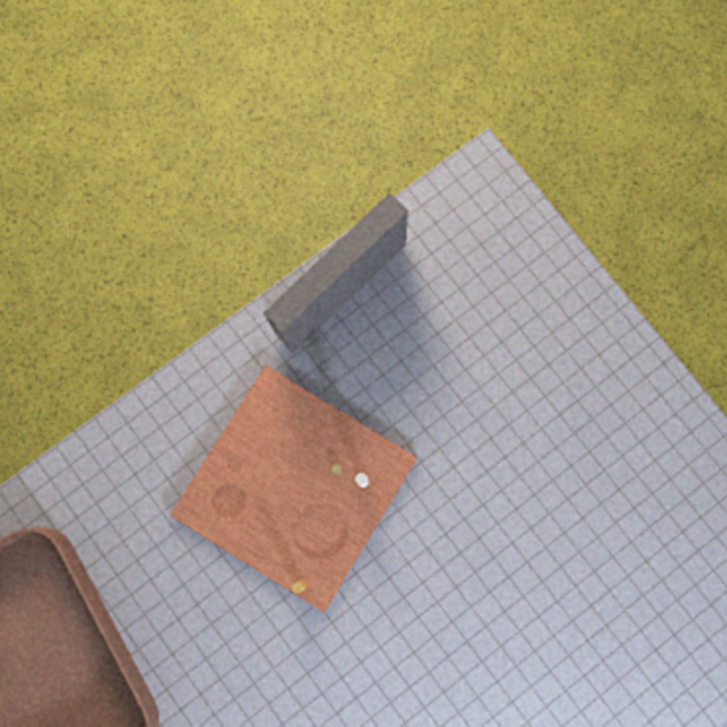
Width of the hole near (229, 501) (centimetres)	3.1
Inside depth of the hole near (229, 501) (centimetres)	0.6
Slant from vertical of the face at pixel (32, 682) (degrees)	90
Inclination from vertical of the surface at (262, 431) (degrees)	90
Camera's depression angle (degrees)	81
